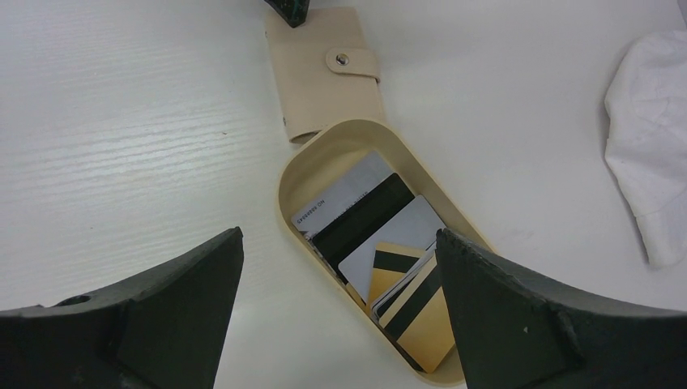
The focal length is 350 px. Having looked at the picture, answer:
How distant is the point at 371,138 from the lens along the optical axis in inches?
9.98

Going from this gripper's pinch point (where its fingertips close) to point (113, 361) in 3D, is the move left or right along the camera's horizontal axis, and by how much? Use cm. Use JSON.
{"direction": "left", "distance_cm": 4.2}

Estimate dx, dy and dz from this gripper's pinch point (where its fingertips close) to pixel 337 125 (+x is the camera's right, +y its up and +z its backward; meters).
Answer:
(-0.001, 0.063, -0.082)

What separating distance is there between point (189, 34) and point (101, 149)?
105mm

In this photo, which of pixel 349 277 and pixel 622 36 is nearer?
pixel 349 277

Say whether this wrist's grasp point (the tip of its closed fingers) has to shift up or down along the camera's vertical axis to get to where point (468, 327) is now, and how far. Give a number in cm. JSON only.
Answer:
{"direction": "down", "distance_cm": 2.5}

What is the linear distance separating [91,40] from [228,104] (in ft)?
0.33

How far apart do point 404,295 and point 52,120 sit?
0.26 meters

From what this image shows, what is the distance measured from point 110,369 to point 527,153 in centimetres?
33.9

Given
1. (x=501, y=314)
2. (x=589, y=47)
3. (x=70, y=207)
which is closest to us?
(x=501, y=314)

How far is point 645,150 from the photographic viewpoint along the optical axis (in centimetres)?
32.5

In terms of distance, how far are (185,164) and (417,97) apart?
19.3 cm

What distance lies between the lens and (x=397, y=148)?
0.25 meters

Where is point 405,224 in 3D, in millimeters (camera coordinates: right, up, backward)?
(47, -21, -260)

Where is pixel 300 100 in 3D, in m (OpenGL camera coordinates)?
(-0.030, 0.069, -0.256)

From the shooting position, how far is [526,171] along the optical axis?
315 millimetres

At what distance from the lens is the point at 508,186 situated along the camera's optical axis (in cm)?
30.8

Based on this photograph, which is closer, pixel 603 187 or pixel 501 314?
pixel 501 314

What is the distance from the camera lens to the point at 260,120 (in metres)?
0.26

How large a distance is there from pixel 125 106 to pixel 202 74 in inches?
2.26

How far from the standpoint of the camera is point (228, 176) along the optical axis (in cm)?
25.1

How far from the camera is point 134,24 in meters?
0.25

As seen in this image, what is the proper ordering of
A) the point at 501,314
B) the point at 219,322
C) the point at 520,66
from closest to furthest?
the point at 501,314
the point at 219,322
the point at 520,66

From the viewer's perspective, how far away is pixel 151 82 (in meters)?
0.25

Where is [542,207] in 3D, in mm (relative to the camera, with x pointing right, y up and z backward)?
(181, -10, -314)

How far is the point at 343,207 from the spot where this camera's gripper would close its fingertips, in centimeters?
11.0

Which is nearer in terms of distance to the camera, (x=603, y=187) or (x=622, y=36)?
(x=603, y=187)
